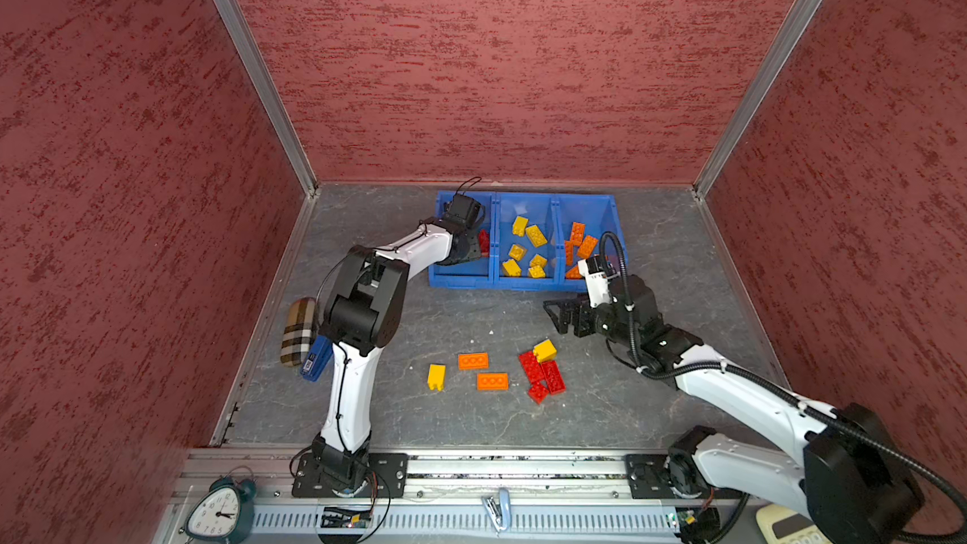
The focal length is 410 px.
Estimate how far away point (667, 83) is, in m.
1.000
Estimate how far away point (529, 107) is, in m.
1.053
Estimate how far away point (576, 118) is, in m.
1.082
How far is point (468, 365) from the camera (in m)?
0.893
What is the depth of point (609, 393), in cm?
86.2
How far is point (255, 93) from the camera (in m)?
0.998
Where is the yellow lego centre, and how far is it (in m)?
(545, 351), 0.892 m
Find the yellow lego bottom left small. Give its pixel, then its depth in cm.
(437, 374), 85.9 cm
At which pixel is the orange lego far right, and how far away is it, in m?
(578, 228), 1.120 m
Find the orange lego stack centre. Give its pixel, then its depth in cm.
(484, 381), 86.8 cm
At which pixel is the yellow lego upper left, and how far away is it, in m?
(513, 270), 1.006 m
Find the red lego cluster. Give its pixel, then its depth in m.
(544, 377), 0.864 m
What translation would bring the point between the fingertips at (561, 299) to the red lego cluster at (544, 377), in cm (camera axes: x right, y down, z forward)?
-3.5, 16.7, 1.2
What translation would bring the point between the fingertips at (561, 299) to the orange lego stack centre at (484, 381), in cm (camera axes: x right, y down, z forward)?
-16.0, 17.7, 1.6
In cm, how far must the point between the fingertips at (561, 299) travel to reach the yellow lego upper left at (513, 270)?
18.4
